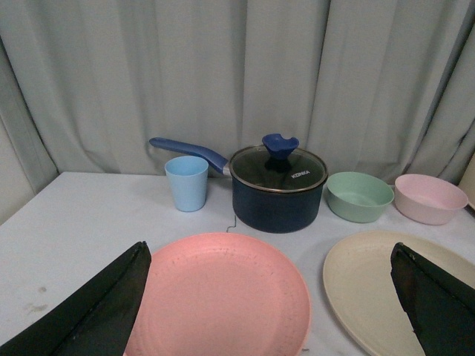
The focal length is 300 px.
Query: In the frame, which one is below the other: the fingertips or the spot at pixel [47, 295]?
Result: The spot at pixel [47, 295] appears below the fingertips in the frame.
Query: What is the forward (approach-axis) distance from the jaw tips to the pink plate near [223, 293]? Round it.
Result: 19 cm or so.
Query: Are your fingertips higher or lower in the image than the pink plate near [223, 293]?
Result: In the image, the fingertips appear higher than the pink plate near [223, 293].
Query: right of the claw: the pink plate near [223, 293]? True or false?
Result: False.
